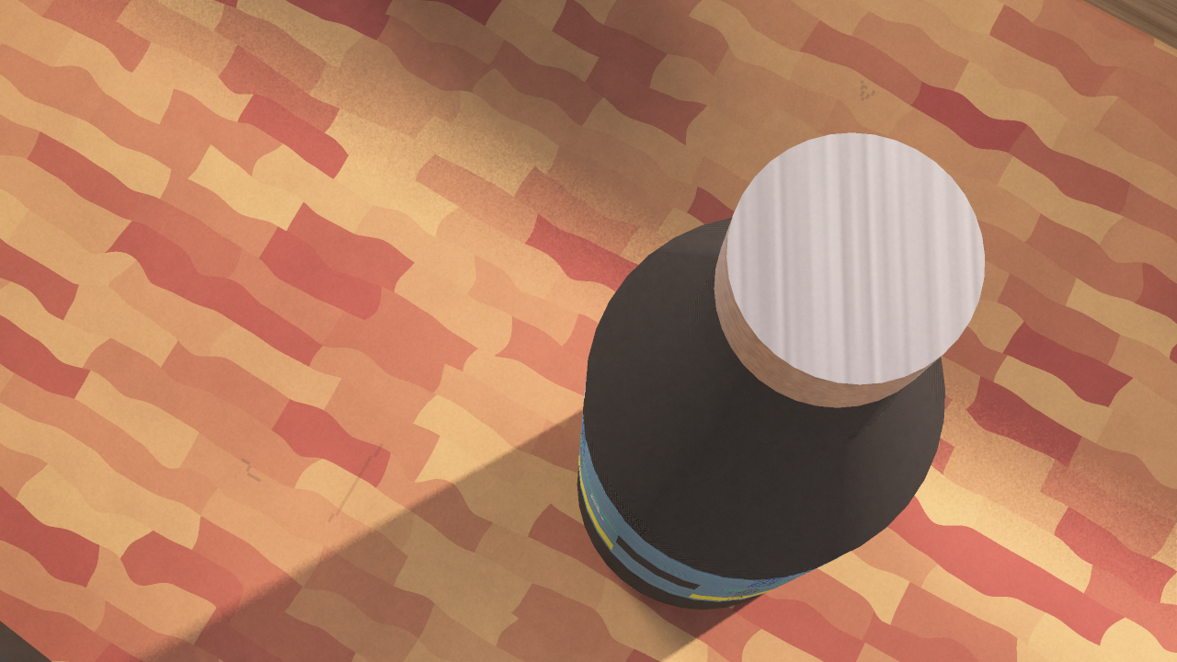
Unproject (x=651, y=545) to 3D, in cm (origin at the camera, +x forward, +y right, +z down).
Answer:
(31.8, 1.1, 3.8)

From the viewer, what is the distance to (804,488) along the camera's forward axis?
0.268m

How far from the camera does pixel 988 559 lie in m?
0.433

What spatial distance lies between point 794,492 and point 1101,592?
7.51 inches

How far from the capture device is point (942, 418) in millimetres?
297

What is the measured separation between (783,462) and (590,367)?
0.160 feet

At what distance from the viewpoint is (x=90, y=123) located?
1.479 feet

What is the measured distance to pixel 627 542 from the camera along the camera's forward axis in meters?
0.344

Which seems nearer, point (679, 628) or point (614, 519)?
point (614, 519)

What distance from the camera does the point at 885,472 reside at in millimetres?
277

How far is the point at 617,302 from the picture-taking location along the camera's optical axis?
0.298m

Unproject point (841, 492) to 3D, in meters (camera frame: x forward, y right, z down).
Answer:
(0.273, 0.038, 0.024)

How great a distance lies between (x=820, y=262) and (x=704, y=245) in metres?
0.076

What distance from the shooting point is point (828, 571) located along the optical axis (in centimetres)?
43.2

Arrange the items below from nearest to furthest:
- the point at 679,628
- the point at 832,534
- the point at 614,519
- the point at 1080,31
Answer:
the point at 832,534 → the point at 614,519 → the point at 679,628 → the point at 1080,31

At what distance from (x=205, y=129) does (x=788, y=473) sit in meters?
0.236

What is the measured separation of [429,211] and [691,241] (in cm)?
16.5

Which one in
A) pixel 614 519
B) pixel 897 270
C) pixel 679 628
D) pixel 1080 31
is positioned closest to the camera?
pixel 897 270

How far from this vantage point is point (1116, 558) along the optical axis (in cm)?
43.3

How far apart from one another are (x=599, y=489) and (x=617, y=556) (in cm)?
6.2

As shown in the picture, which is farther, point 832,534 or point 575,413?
point 575,413

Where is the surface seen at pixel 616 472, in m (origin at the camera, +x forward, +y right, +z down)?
(0.293, 0.005, 0.023)

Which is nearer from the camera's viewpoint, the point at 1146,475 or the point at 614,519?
the point at 614,519
